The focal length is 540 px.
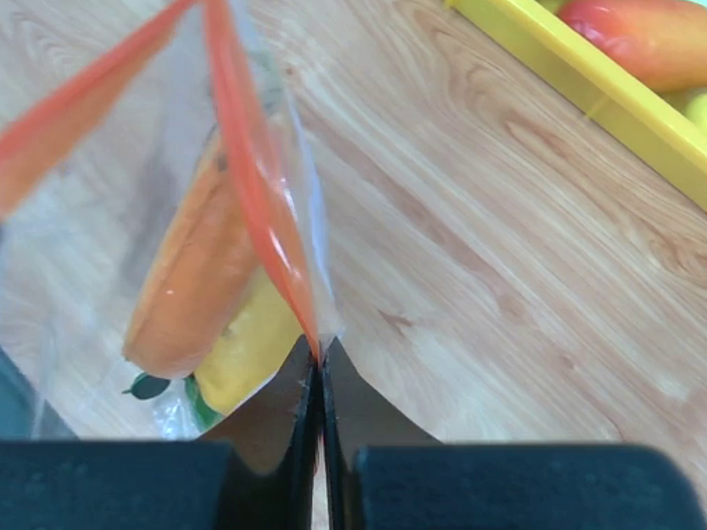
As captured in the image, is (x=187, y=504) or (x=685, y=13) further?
(x=685, y=13)

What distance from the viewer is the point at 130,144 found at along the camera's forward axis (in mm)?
384

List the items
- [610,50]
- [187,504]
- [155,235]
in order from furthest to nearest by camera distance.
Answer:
[155,235] > [610,50] > [187,504]

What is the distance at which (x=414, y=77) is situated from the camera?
0.39 meters

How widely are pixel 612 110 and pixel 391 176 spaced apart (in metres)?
0.14

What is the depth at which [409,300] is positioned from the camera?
0.36m

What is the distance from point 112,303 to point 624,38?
368mm

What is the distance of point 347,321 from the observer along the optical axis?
1.163 ft

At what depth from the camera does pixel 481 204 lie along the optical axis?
0.37 m

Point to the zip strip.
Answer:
(258, 194)

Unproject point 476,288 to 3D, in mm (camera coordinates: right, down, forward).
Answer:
(80, 15, 359)

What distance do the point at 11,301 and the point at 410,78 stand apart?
0.32 metres

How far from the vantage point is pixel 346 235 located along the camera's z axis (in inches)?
14.41

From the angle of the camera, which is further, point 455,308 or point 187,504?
point 455,308

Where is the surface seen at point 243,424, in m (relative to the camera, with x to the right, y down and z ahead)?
(-0.017, 0.025, 0.083)

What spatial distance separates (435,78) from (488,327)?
177 millimetres

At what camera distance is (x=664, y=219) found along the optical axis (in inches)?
14.47

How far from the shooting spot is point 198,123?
0.39 meters
